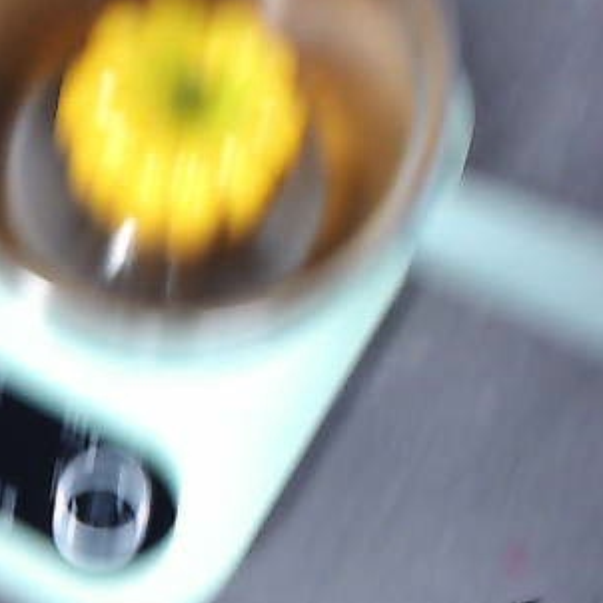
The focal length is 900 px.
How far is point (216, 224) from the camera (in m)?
0.286
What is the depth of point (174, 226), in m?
0.285
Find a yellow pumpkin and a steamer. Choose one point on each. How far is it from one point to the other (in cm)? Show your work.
Yellow pumpkin: at (180, 118), depth ≈ 28.1 cm
Steamer: at (428, 188), depth ≈ 24.6 cm
Offset across the image ≈ 7.4 cm
Depth offset = 28.1 - 24.6 = 3.5 cm
Distance = √(offset across the image² + depth offset²) = √(7.4² + 3.5²) = 8.2 cm
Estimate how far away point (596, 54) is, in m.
0.396
